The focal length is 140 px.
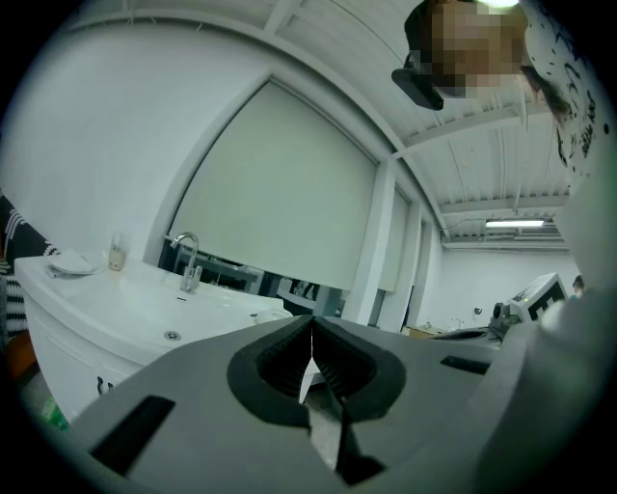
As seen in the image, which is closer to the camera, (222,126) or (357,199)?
(222,126)

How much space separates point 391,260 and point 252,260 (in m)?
1.786

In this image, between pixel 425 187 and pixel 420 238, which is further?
pixel 420 238

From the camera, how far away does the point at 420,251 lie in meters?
2.453

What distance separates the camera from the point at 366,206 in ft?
4.968

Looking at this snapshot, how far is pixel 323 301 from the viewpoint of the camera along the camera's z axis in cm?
166.9

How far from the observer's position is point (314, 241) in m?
1.165

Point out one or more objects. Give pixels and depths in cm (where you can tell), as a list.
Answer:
- tap (190, 279): 50.3 cm
- small dish (68, 262)
- wide pale blind (281, 192): 100.4 cm

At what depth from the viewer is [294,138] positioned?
103.9 centimetres

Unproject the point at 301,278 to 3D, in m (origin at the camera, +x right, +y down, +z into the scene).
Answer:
(-0.063, 0.259, 1.110)

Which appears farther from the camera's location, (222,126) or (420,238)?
(420,238)

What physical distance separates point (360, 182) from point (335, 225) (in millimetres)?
610

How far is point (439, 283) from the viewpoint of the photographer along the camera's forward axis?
2.871m

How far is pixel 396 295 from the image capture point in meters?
1.899

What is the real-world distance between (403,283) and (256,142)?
2.403 m

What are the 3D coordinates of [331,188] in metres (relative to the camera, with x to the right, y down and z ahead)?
(0.194, -0.503, 1.243)

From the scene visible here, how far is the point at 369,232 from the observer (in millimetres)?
1477

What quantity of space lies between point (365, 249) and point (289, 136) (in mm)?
1264
